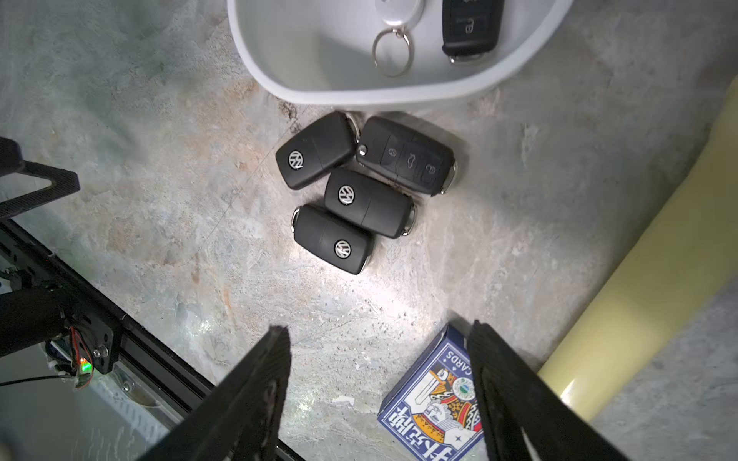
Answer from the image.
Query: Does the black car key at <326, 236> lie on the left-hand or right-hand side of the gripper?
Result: Left.
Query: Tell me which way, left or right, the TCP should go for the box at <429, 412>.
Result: Right.
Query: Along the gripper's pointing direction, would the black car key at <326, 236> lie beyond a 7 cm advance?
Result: Yes.
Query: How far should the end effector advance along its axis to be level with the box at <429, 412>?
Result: Approx. 45 mm.
